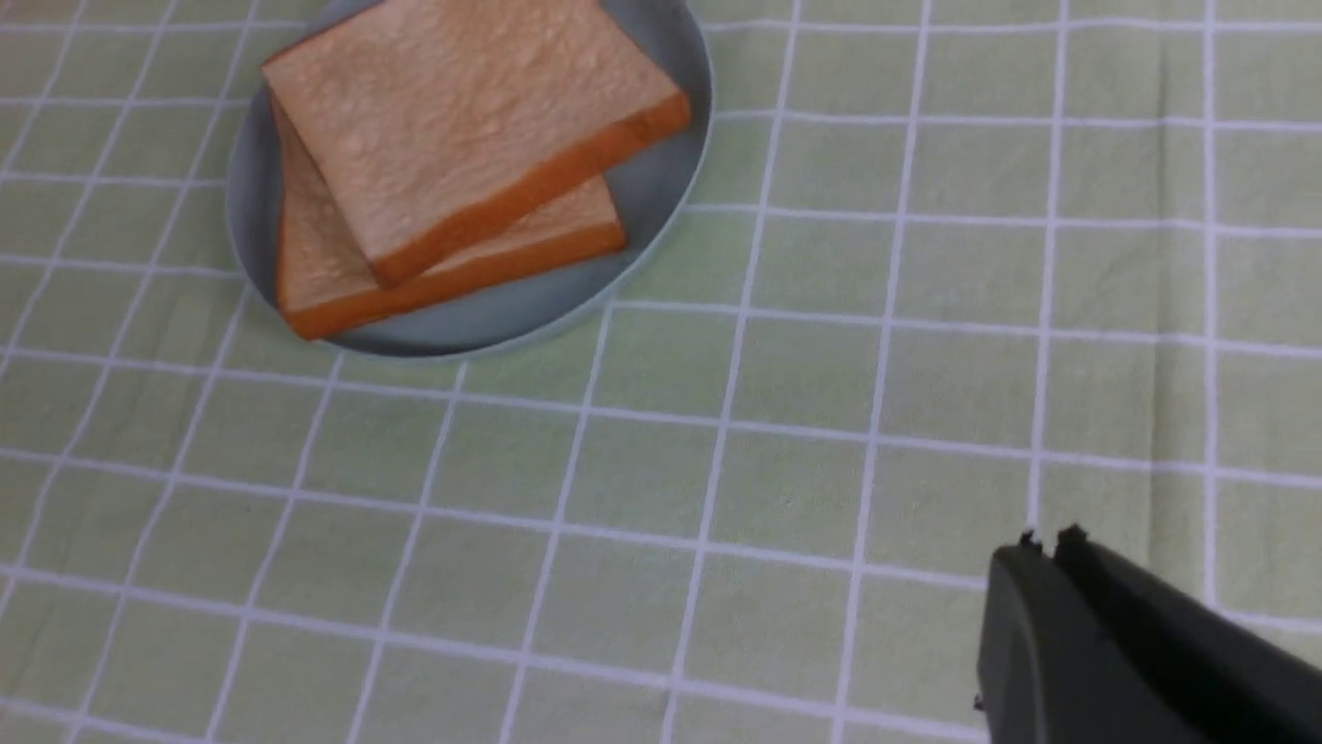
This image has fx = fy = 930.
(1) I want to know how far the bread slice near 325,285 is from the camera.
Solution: Roughly 312 millimeters from the viewpoint.
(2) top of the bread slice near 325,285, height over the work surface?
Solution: It reaches 36 millimeters.
